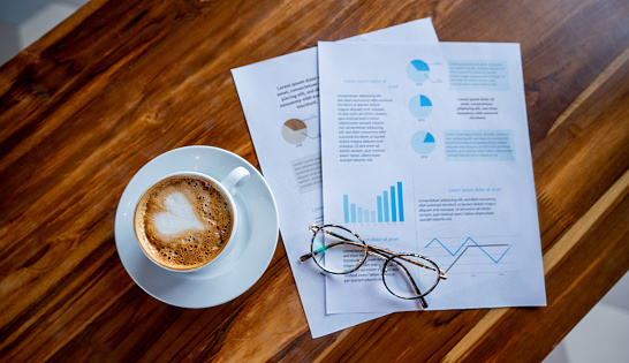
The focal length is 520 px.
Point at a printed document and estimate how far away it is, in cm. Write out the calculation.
Pixel: (301, 157)
Opposite edges: (301, 51), (315, 337)
Size in pixels = sqrt((315 - 301)**2 + (337 - 51)**2) = 286 px
Real size ~ 28.9 cm
Depth = focal length * real size / size in pixels = 520 * 28.9 / 286 = 52.5 cm
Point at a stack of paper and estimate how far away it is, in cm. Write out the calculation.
Pixel: (400, 165)
Opposite edges: (280, 57), (543, 294)
Size in pixels = sqrt((543 - 280)**2 + (294 - 57)**2) = 354 px
Real size ~ 36.4 cm
Depth = focal length * real size / size in pixels = 520 * 36.4 / 354 = 53.5 cm
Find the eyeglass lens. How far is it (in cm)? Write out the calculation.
Pixel: (410, 275)
Opposite edges: (384, 274), (438, 278)
Size in pixels = sqrt((438 - 384)**2 + (278 - 274)**2) = 54 px
Real size ~ 5.5 cm
Depth = focal length * real size / size in pixels = 520 * 5.5 / 54 = 53.0 cm
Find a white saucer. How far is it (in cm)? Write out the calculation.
Pixel: (224, 267)
Opposite edges: (144, 289), (260, 175)
Size in pixels = sqrt((260 - 144)**2 + (289 - 175)**2) = 163 px
Real size ~ 15.4 cm
Depth = focal length * real size / size in pixels = 520 * 15.4 / 163 = 49.1 cm
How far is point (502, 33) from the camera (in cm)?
55.2
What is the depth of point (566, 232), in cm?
54.1
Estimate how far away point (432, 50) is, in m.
0.544
